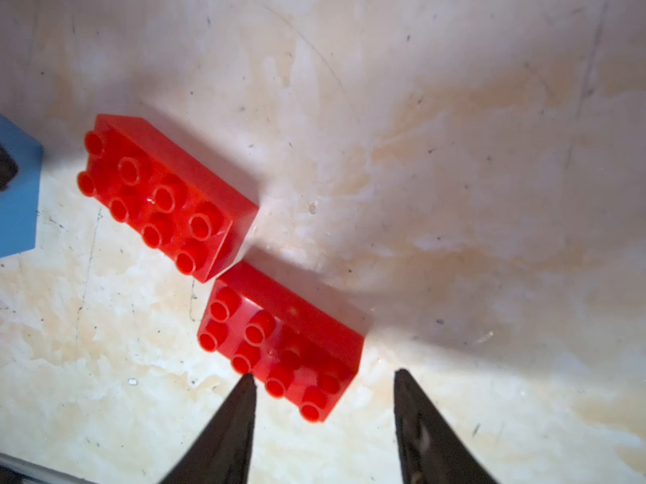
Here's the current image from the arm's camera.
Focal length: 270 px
Operator: In the direction the gripper is pointing, how far off is the blue brick at (x=5, y=220)? Reply in plain English.
Robot: 6.6 centimeters ahead.
Operator: need to line up on the blue brick at (x=5, y=220), how much each way
Reply in plain English.
Robot: Translate 16.4 centimeters to the left and 3.2 centimeters up.
Operator: Calculate the tool-frame translation, excluding approach, that aligns the gripper with the lego at (x=190, y=215). Reply in plain English.
Robot: Move 4.9 centimeters to the left and 4.9 centimeters up.
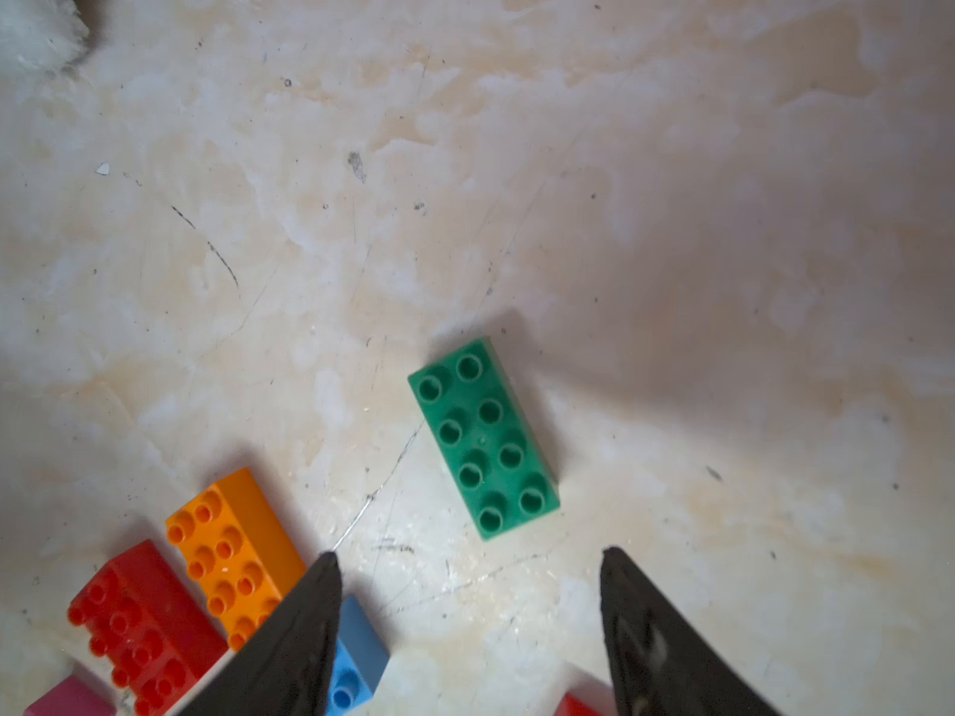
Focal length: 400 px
Operator: In the direction the gripper is pointing, how far off is the green lego brick at (x=463, y=394)? Reply in plain English.
Robot: 6.6 centimeters ahead.
Operator: need to line up on the blue brick at (x=363, y=657), how much each way
Reply in plain English.
Robot: Translate 4.3 centimeters to the left and 9.3 centimeters down.
Operator: Calculate the tool-frame translation, excluding approach, that aligns the gripper with the green lego brick at (x=463, y=394). Reply in plain English.
Robot: Move 0.2 centimeters to the left and 0.8 centimeters up.
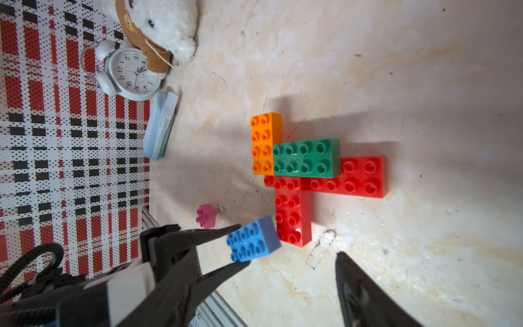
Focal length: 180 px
Operator: In the direction the gripper is pointing, how far off is the blue brick at (x=253, y=242)? Reply in plain English.
Robot: 6.9 centimeters ahead.
Operator: need to line up on the orange brick at (x=265, y=124), how much each way
Reply in plain English.
Robot: Translate 0.2 centimeters to the right and 3.3 centimeters up.
Operator: Calculate the tool-frame translation, excluding approach, that aligns the gripper with the green brick at (x=307, y=158). Reply in plain English.
Robot: Move 3.9 centimeters to the right and 1.7 centimeters up.
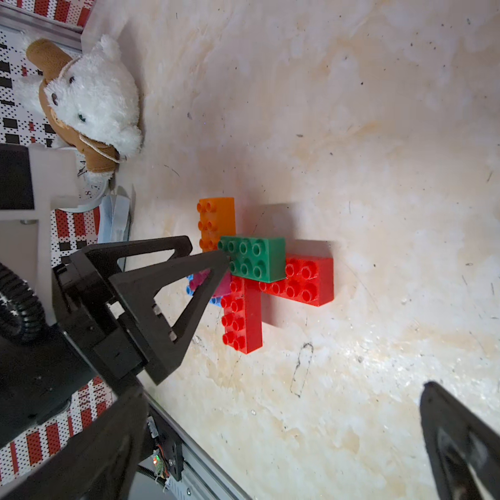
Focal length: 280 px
Operator: In the direction the gripper is pointing, how far off is the green brick? Reply in plain English.
Robot: 12.6 centimeters ahead.
